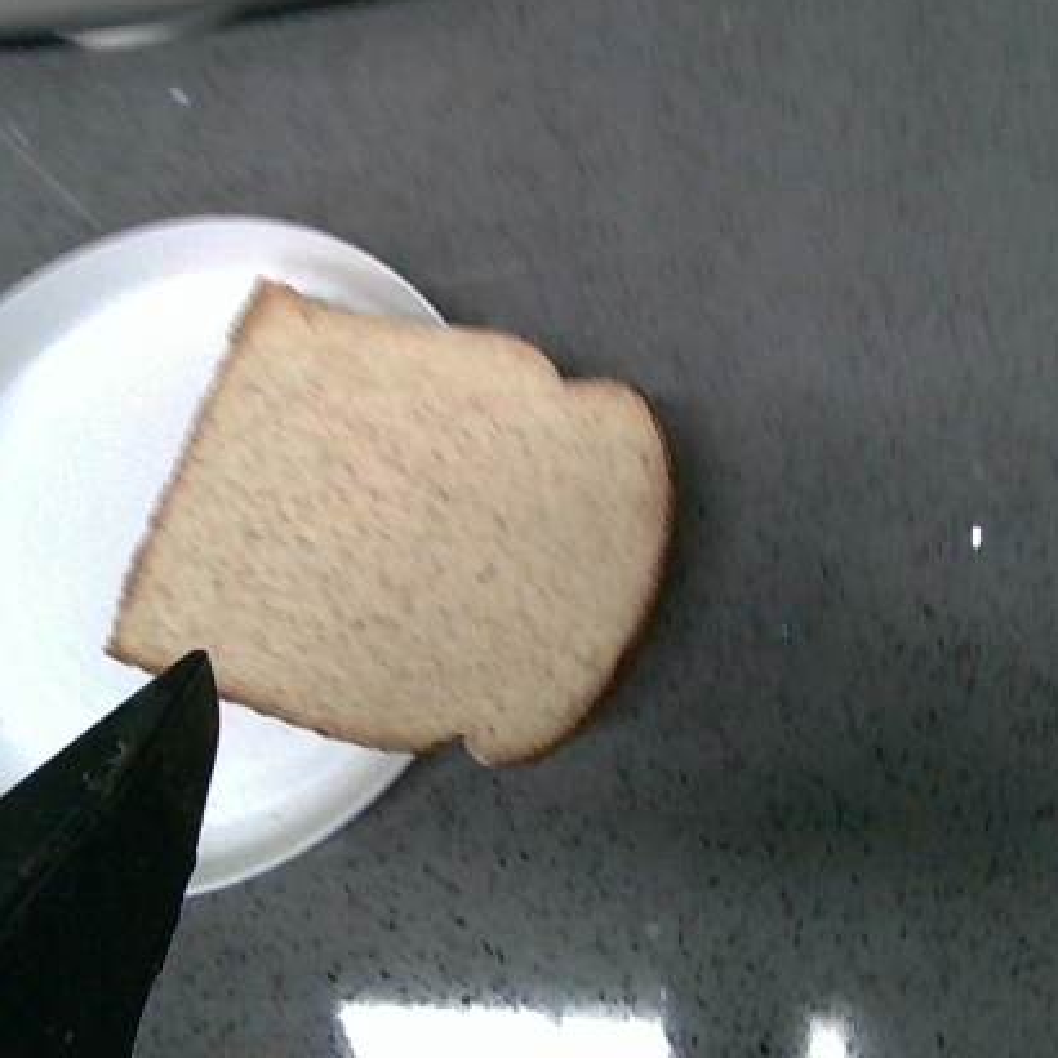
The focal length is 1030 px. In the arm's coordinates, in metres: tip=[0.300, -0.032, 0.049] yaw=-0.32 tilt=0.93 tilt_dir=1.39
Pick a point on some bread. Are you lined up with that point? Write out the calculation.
Bread: at (411, 530)
Where the gripper would land, going straight down: (683, 796)
Gap right in the picture ≈ -0.062 m
Gap up in the picture ≈ 0.060 m
Picture right, in the arm's axes = (cos(yaw), sin(yaw)) = (cos(-0.32), sin(-0.32)) = (0.949, -0.315)
Picture up, in the arm's axes = (-sin(yaw), cos(yaw)) = (0.315, 0.949)
Move = gap right · picture right + gap up · picture up = -0.062 · (0.949, -0.315) + 0.060 · (0.315, 0.949) = (-0.040, 0.076) m
New position = tip + move = (0.300, -0.032) + (-0.040, 0.076) = (0.260, 0.044) m
Length of the move = √((-0.040)² + 0.076²) = 0.086 m
Lined up (within 0.02 m)? 0.086 ≥ 0.02, so no
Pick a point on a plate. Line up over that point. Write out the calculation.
Plate: at (21, 465)
Where the gripper would land, going straight down: (683, 796)
Gap right in the picture ≈ -0.192 m
Gap up in the picture ≈ 0.093 m
Picture right, in the arm's axes = (cos(yaw), sin(yaw)) = (cos(-0.32), sin(-0.32)) = (0.949, -0.315)
Picture up, in the arm's axes = (-sin(yaw), cos(yaw)) = (0.315, 0.949)
Move = gap right · picture right + gap up · picture up = -0.192 · (0.949, -0.315) + 0.093 · (0.315, 0.949) = (-0.153, 0.149) m
New position = tip + move = (0.300, -0.032) + (-0.153, 0.149) = (0.147, 0.117) m
Length of the move = √((-0.153)² + 0.149²) = 0.214 m
Lined up to begin with (within 0.02 m)? 0.214 ≥ 0.02, so no
